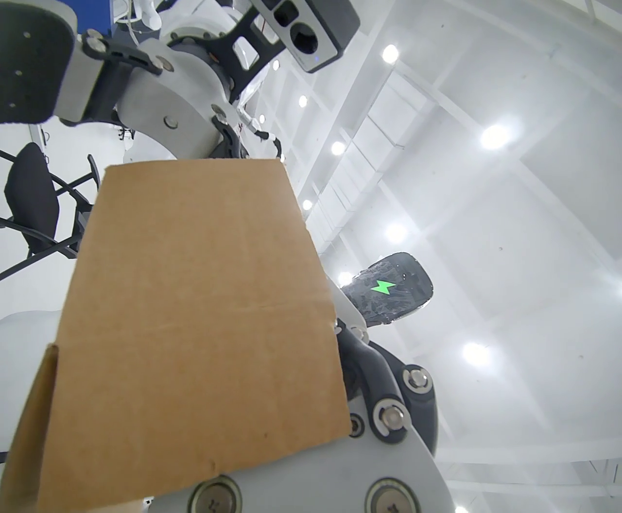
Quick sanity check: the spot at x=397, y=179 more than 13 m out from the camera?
Nope
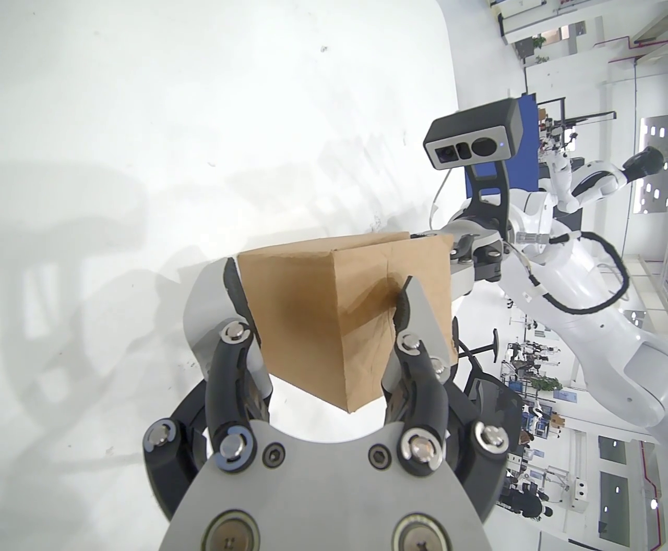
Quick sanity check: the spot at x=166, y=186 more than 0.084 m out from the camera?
Yep
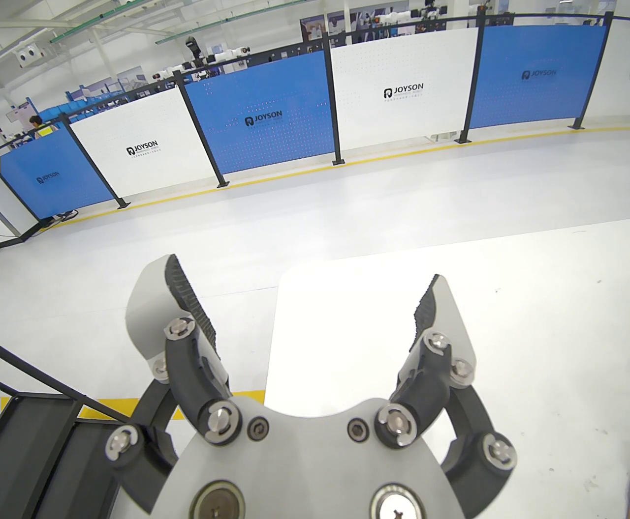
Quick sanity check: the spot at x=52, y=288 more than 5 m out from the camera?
Nope
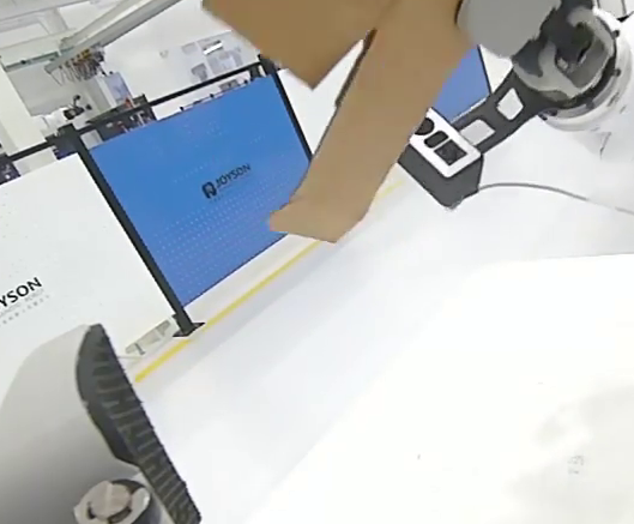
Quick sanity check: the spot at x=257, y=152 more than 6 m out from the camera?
Nope
